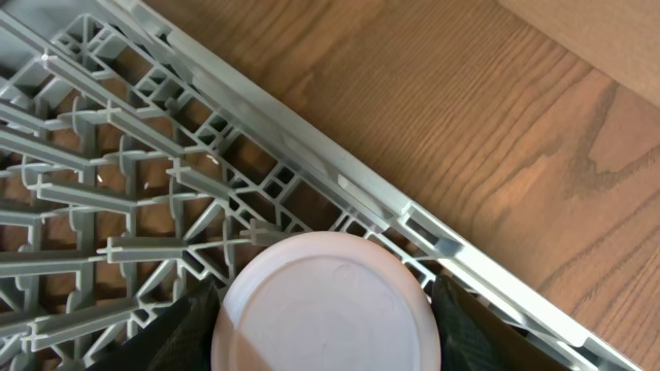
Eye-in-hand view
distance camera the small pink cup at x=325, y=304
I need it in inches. 3.3 inches.
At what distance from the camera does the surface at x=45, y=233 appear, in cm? The camera is 25.8 centimetres from the surface at x=45, y=233.
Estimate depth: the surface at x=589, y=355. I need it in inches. Approximately 6.4 inches.
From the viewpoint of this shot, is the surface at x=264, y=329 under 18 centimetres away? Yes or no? Yes.
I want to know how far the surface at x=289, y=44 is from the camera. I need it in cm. The camera is 29.0 centimetres from the surface at x=289, y=44.
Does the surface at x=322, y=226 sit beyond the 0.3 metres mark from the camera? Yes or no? No.
